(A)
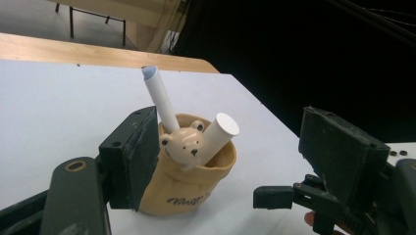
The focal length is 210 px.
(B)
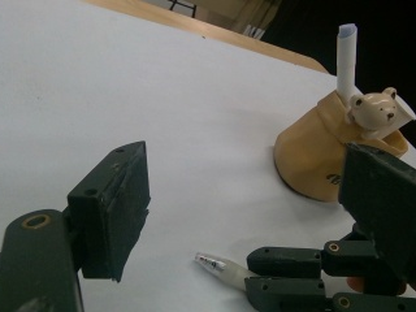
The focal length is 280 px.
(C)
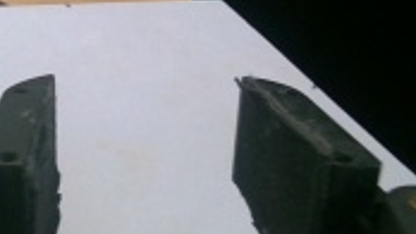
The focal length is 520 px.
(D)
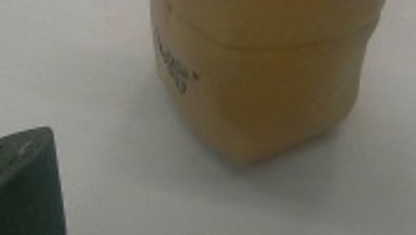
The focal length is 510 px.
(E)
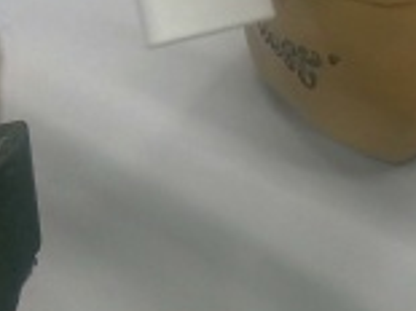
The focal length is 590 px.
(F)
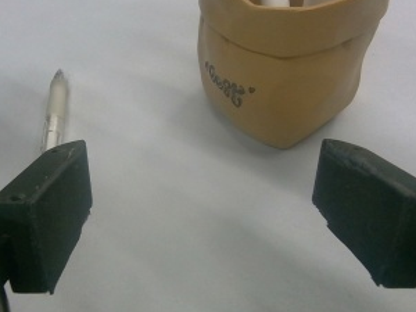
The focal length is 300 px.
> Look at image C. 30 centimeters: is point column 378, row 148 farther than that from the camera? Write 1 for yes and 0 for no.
1
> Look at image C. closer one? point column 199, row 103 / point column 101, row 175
Point column 101, row 175 is nearer the lens.
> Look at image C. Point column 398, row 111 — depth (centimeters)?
Approximately 112.2 centimeters.
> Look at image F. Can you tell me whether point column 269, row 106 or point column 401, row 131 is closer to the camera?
That would be point column 269, row 106.
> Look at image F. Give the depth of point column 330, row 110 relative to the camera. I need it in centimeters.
Approximately 14.9 centimeters.
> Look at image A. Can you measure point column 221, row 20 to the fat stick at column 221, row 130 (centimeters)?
I'd say 132.5 centimeters.
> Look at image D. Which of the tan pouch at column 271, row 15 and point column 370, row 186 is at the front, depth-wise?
the tan pouch at column 271, row 15
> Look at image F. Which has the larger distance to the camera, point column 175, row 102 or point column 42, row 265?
Point column 175, row 102 is further.
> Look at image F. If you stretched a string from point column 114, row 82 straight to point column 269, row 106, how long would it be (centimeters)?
Close to 12.5 centimeters.
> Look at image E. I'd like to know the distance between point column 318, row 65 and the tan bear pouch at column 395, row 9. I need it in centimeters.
My estimate is 2.7 centimeters.
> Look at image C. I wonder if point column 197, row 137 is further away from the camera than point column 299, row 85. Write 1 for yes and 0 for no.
0
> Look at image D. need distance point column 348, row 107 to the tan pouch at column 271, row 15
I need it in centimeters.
About 6.6 centimeters.
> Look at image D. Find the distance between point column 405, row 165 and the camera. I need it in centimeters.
It's roughly 18.7 centimeters from the lens.
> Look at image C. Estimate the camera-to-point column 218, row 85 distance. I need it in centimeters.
That's 39.6 centimeters.
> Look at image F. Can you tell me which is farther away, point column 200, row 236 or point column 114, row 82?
point column 114, row 82
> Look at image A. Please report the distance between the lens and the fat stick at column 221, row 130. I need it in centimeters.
I'd say 18.9 centimeters.
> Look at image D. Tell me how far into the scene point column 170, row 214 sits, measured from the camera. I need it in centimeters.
Estimated at 17.6 centimeters.
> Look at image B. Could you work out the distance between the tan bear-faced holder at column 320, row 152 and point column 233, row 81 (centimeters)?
~15.4 centimeters
